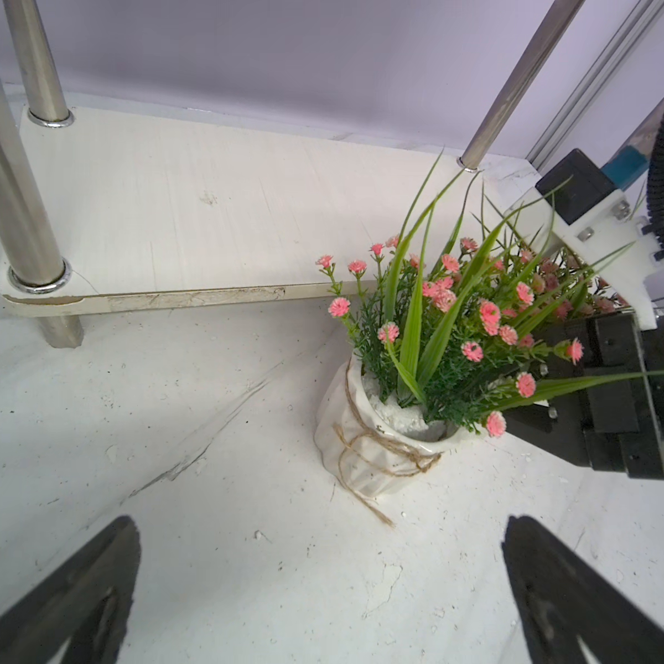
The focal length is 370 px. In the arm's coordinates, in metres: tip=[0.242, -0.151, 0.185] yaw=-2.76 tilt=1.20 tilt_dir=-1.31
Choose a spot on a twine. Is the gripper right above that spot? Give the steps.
Twine: pixel (395, 446)
Going straight down, the gripper lands at: (239, 612)
Offset right in the image: about 0.070 m
Offset up in the image: about 0.071 m
Image right, in the arm's axes = (cos(yaw), sin(yaw)) = (cos(-2.76), sin(-2.76)) = (-0.928, -0.372)
Image up, in the arm's axes = (-sin(yaw), cos(yaw)) = (0.372, -0.928)
Move = offset right * image right + offset up * image up = 0.070 * (-0.928, -0.372) + 0.071 * (0.372, -0.928) = (-0.039, -0.092) m
Goal = tip + move = (0.242, -0.151) + (-0.039, -0.092) = (0.203, -0.243) m
Distance to move = sqrt((-0.039)^2 + (-0.092)^2) = 0.100 m
Lined up (within 0.02 m)? 0.100 >= 0.02, so no
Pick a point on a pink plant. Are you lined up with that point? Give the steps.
Pink plant: pixel (472, 351)
Going straight down, the gripper lands at: (239, 612)
Offset right in the image: about 0.072 m
Offset up in the image: about 0.080 m
Image right, in the arm's axes = (cos(yaw), sin(yaw)) = (cos(-2.76), sin(-2.76)) = (-0.928, -0.372)
Image up, in the arm's axes = (-sin(yaw), cos(yaw)) = (0.372, -0.928)
Move = offset right * image right + offset up * image up = 0.072 * (-0.928, -0.372) + 0.080 * (0.372, -0.928) = (-0.037, -0.101) m
Goal = tip + move = (0.242, -0.151) + (-0.037, -0.101) = (0.205, -0.252) m
Distance to move = sqrt((-0.037)^2 + (-0.101)^2) = 0.108 m
Lined up (within 0.02 m)? 0.108 >= 0.02, so no
